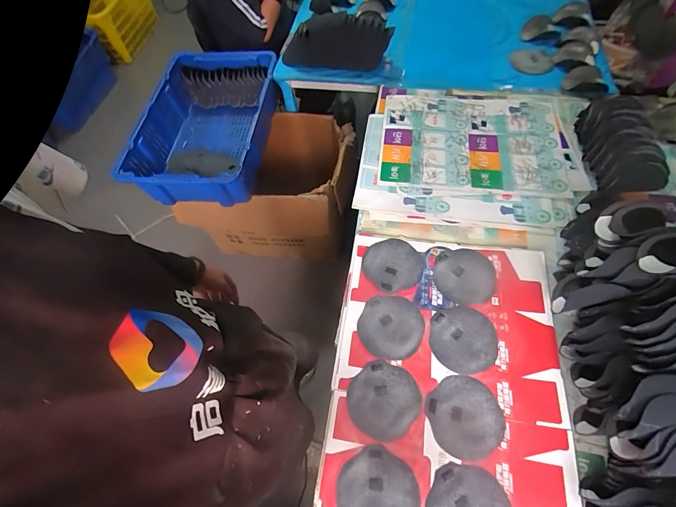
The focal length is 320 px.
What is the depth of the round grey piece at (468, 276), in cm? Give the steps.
Opposite edges: (432, 276), (496, 276)
Actual size ~ 15.7 cm
Size in the image = 496 - 432 = 64 px
Distance from the camera = focal length * actual size / size in the image = 320 * 15.7 / 64 = 78.5 cm
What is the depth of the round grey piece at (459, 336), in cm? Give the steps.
Opposite edges: (428, 340), (498, 340)
Actual size ~ 15.6 cm
Size in the image = 498 - 428 = 70 px
Distance from the camera = focal length * actual size / size in the image = 320 * 15.6 / 70 = 71.3 cm
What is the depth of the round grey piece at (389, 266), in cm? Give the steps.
Opposite edges: (361, 266), (424, 266)
Actual size ~ 15.8 cm
Size in the image = 424 - 361 = 63 px
Distance from the camera = focal length * actual size / size in the image = 320 * 15.8 / 63 = 80.3 cm
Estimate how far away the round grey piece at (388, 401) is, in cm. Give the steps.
Opposite edges: (383, 361), (383, 442)
Actual size ~ 16.9 cm
Size in the image = 442 - 361 = 81 px
Distance from the camera = focal length * actual size / size in the image = 320 * 16.9 / 81 = 66.8 cm
